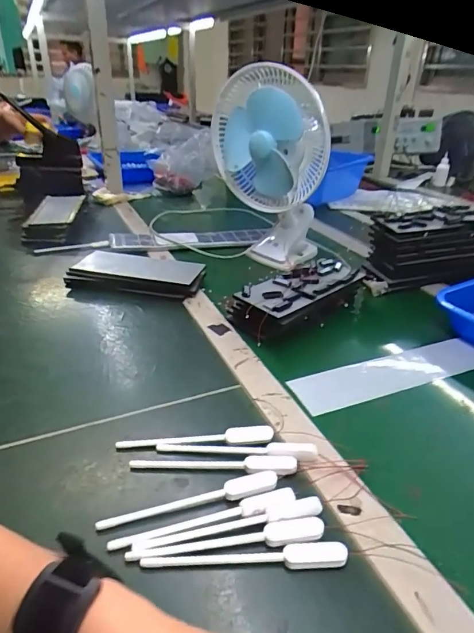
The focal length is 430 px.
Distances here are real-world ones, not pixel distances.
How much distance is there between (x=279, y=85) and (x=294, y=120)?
0.073 meters

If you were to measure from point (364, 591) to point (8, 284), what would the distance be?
24.96 inches

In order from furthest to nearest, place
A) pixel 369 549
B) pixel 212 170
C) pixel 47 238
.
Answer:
1. pixel 212 170
2. pixel 47 238
3. pixel 369 549

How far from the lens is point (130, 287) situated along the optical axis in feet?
2.151

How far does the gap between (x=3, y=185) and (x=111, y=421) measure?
91.0 centimetres

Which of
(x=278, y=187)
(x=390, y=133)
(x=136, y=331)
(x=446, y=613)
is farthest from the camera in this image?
(x=390, y=133)

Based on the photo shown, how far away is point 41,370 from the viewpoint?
497 millimetres

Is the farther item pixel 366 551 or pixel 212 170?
pixel 212 170

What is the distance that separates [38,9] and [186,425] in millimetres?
2529

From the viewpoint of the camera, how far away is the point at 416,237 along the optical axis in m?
0.675

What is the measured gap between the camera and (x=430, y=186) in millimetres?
1377

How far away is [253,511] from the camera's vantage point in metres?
0.334

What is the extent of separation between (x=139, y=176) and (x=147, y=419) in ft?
3.475

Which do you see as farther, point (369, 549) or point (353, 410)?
point (353, 410)

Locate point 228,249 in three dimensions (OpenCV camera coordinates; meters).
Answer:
(-0.017, -0.132, 0.841)

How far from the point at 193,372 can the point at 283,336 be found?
0.515ft

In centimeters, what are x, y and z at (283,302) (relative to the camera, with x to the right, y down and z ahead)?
(6.0, -1.8, 55.0)

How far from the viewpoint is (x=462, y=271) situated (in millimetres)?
706

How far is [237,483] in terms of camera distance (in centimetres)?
35.6

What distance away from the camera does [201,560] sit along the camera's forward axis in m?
0.308

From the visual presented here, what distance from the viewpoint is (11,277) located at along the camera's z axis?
691mm

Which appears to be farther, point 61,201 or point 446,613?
point 61,201

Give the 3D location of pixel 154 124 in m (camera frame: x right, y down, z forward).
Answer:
(-0.410, -0.954, 2.139)
